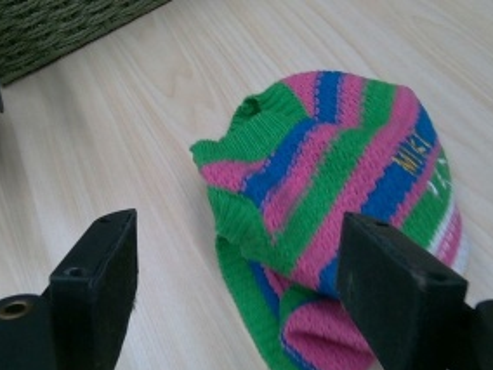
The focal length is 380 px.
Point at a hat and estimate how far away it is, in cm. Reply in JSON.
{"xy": [337, 183], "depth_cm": 18.9}
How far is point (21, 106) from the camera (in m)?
0.333
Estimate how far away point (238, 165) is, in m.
0.196
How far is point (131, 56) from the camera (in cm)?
32.5
